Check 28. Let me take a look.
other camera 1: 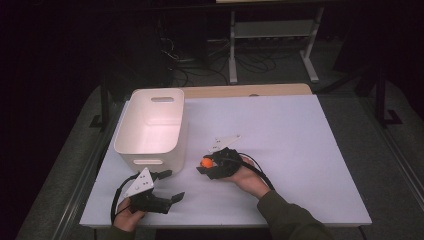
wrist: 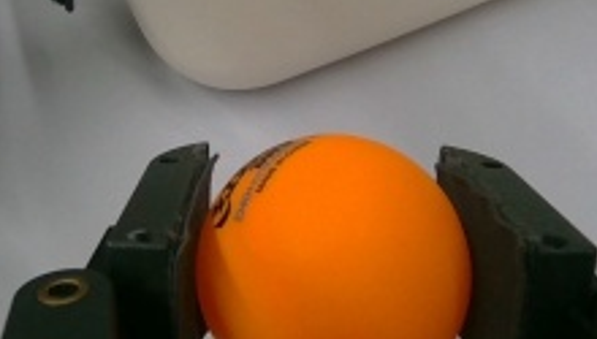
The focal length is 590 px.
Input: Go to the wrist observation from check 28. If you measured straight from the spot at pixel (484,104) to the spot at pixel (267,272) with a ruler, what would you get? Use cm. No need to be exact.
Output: roughly 14 centimeters
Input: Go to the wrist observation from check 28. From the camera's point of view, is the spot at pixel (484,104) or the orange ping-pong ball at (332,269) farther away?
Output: the spot at pixel (484,104)
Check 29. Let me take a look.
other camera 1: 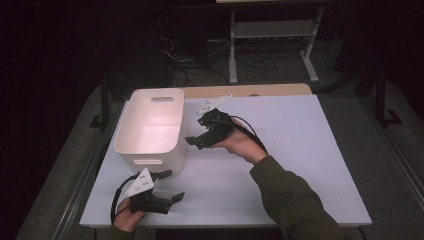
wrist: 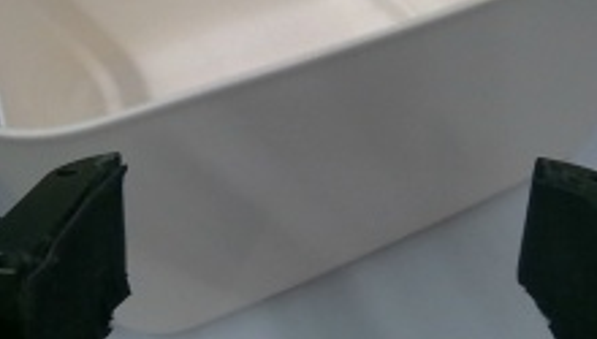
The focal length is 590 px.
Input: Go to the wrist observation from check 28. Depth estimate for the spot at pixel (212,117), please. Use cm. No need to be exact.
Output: roughly 19 centimeters
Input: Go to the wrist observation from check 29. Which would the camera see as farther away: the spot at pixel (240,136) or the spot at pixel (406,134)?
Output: the spot at pixel (406,134)
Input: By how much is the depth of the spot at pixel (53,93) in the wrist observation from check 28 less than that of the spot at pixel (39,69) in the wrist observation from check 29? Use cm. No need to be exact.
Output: 7 centimeters
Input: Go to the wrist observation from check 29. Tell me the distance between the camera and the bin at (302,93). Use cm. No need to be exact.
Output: roughly 14 centimeters
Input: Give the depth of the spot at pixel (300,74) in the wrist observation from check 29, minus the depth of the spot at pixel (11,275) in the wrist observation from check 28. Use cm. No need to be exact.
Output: -3 centimeters
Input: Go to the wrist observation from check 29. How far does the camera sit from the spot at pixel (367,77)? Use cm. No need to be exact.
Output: roughly 15 centimeters
